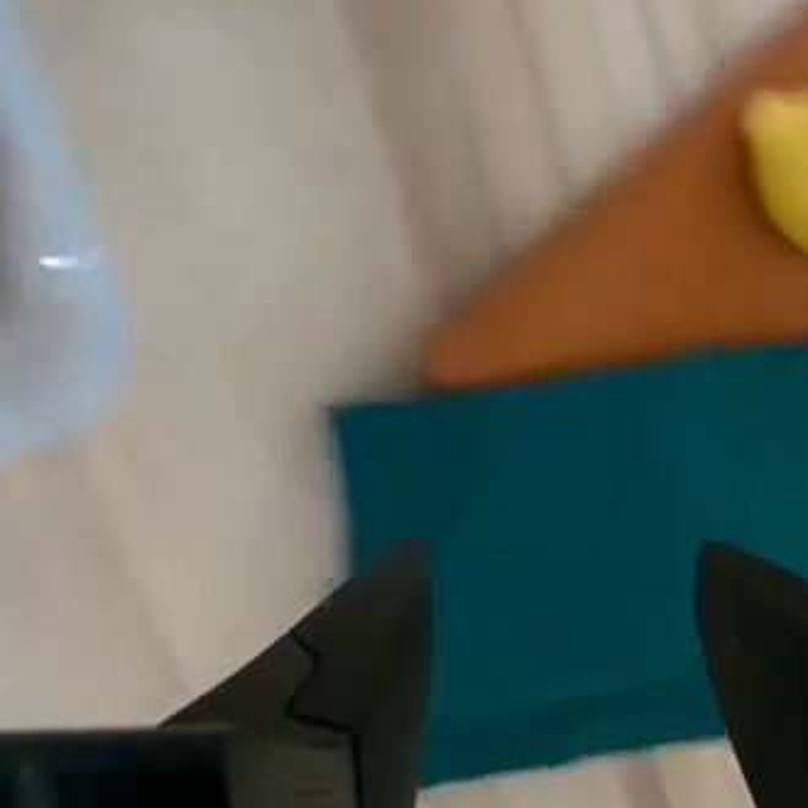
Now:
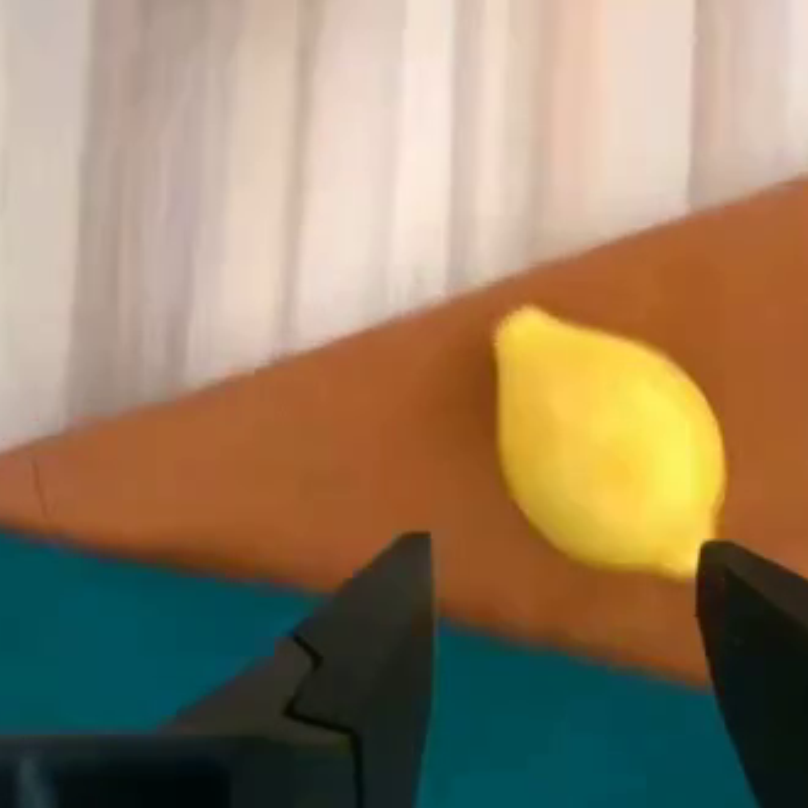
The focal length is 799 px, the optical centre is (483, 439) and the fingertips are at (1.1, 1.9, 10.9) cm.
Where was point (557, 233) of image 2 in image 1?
[727, 27]
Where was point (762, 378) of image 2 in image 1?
out of view
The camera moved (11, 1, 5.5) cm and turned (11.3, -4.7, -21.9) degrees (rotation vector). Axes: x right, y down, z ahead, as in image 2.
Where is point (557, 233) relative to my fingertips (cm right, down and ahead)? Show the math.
Same point in image 1: (727, 27)
Lens distortion: small
Without the rotation = (727, 27) rotated by (-11.3, 4.7, 21.9) degrees = (885, 322)
Shift in x = 885 - 557 = 328 px
Pixels from centre = 885 - 483 = 402 px
Depth = (focal length * move right - pixels from centre * move ahead) / shift = (799 * 11 - 402 * 5.5) / 328 = (8789 - 2211) / 328 = 6578 / 328 = 20.1 cm
Right of the camera = (x - centre x) * depth / focal length = (557 - 483) * 20.1 / 799 = 1.9 cm
Down from the camera = (y - centre y) * depth / focal length = (233 - 439) * 20.1 / 799 = -5.2 cm
From the fingertips = (right, down, depth) - fingertips = (1.9, -5.2, 20.1) - (1.1, 1.9, 10.9) = (0.8, -7.1, 9.2) cm
Between the fingers? no
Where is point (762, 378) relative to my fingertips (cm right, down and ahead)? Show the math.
Same point in image 1: out of view, so can't triangulate
Estimated depth ≈ 18.4 cm
Right of the camera = (x - centre x) * depth / focal length = (762 - 483) * 18.4 / 799 = 6.4 cm
Down from the camera = (y - centre y) * depth / focal length = (378 - 439) * 18.4 / 799 = -1.4 cm
From the fingertips = (right, down, depth) - fingertips = (6.4, -1.4, 18.4) - (1.1, 1.9, 10.9) = (5.3, -3.3, 7.5) cm
Between the fingers? no
